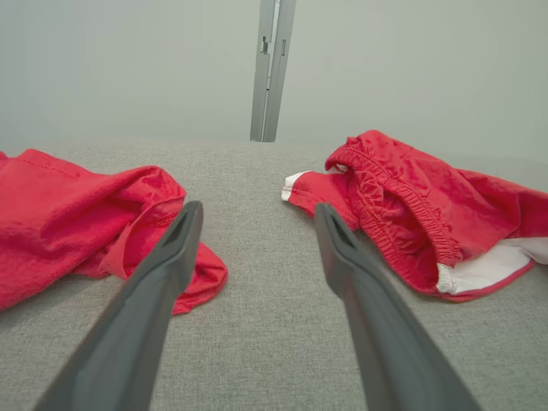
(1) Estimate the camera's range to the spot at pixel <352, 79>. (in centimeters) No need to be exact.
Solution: 73 centimeters.
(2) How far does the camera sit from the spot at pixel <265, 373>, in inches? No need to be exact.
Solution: 7 inches.
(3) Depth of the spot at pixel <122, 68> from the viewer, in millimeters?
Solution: 623 millimeters.
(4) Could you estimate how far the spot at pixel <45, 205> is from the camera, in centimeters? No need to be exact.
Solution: 18 centimeters.
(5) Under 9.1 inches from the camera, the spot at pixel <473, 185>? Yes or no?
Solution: No.
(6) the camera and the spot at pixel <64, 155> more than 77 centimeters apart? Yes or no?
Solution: No.
